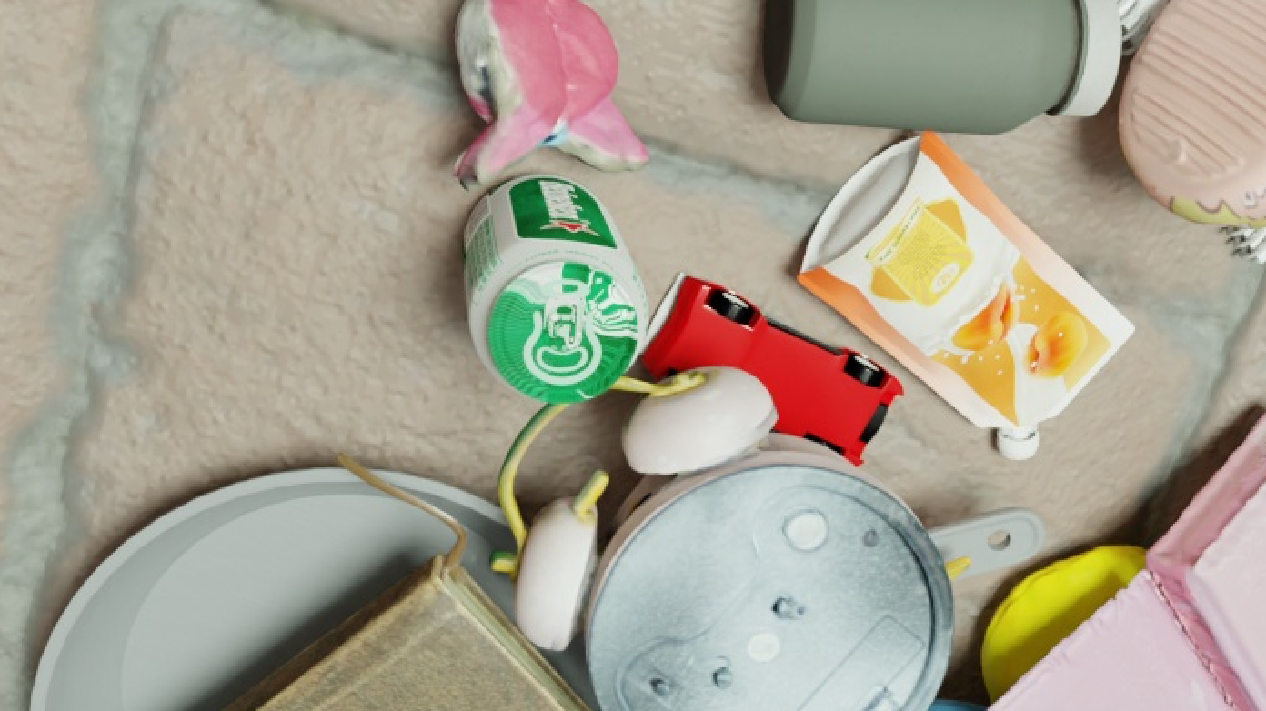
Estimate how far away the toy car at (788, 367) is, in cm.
59.0
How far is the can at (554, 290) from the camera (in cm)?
52.3
